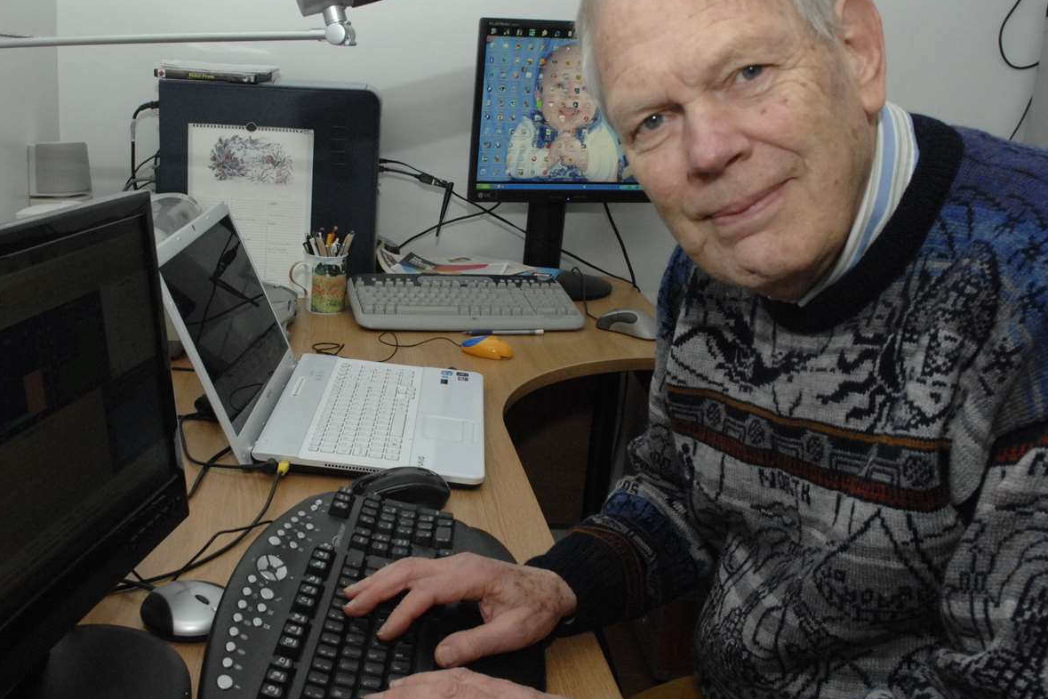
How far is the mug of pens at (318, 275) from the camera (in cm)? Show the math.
Endpoints: (321, 230), (321, 314)
Real size ~ 15.5 cm
Size in pixels = 314 - 230 = 84 px
Focal length ~ 1010 px
Depth = focal length * real size / size in pixels = 1010 * 15.5 / 84 = 186.4 cm
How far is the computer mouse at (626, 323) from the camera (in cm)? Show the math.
Endpoints: (596, 318), (656, 333)
Real size ~ 11.6 cm
Size in pixels = sqrt((656 - 596)**2 + (333 - 318)**2) = 62 px
Depth = focal length * real size / size in pixels = 1010 * 11.6 / 62 = 189.0 cm
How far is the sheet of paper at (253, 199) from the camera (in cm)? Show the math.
Endpoints: (269, 127), (269, 283)
Real size ~ 29.7 cm
Size in pixels = 283 - 127 = 156 px
Depth = focal length * real size / size in pixels = 1010 * 29.7 / 156 = 192.3 cm
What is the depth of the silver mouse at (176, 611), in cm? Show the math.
Endpoints: (139, 609), (218, 609)
Real size ~ 7.0 cm
Size in pixels = 218 - 139 = 79 px
Depth = focal length * real size / size in pixels = 1010 * 7.0 / 79 = 89.5 cm
